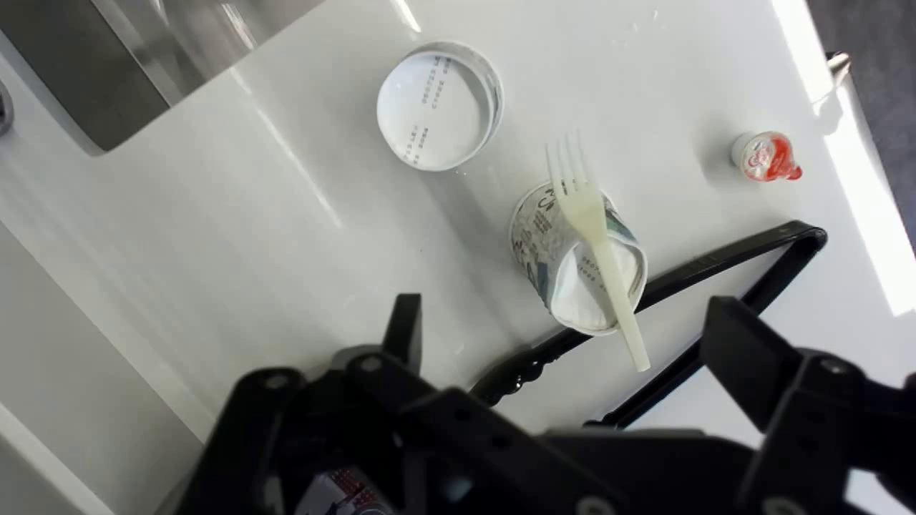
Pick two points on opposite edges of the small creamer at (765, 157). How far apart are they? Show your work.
Actual span ~ 3.5 cm
Edge pixels: (764, 131), (767, 182)
Span in the image = sqrt((767 - 764)**2 + (182 - 131)**2) = 51 px
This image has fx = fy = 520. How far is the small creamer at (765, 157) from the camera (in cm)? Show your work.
Distance = focal length * actual span / span in the image = 520 * 3.5 / 51 = 35.7 cm
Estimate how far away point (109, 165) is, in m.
0.402
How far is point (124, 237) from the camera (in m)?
0.421
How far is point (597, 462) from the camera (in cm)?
8.8
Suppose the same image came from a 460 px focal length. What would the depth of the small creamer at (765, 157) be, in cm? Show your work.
Distance = focal length * actual span / span in the image = 460 * 3.5 / 51 = 31.6 cm
